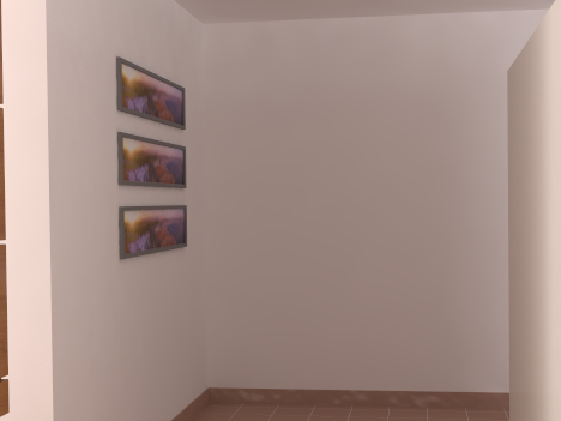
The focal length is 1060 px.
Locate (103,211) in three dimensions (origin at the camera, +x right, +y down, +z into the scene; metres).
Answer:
(-0.79, 0.01, 4.72)

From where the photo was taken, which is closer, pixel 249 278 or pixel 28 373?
pixel 28 373

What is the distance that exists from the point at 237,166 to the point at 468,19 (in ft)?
5.67

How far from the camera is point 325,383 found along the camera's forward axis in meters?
6.91

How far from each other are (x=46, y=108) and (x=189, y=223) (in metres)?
2.56

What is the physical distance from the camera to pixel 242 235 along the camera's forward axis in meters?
6.97

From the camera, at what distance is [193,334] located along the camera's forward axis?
259 inches

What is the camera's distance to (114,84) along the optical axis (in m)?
4.92

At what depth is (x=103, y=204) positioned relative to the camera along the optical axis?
4.73 m

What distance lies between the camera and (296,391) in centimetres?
692

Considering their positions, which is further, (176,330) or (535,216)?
(176,330)

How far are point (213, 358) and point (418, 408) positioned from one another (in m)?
1.37

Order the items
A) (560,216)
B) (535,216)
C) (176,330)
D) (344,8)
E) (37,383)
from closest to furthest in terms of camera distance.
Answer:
1. (560,216)
2. (37,383)
3. (535,216)
4. (176,330)
5. (344,8)

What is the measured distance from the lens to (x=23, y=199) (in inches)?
159

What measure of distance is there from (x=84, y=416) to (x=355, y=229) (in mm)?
2882

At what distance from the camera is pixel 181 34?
20.8 ft

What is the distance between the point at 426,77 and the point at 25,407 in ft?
12.2

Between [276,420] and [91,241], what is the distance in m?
2.33

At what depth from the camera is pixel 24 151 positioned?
4.04 m

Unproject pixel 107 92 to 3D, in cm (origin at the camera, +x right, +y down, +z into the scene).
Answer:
(-79, -53, 480)

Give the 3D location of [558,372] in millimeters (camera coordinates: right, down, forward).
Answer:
(954, 558, 3695)

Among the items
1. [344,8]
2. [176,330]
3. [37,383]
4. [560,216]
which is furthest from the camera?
[344,8]
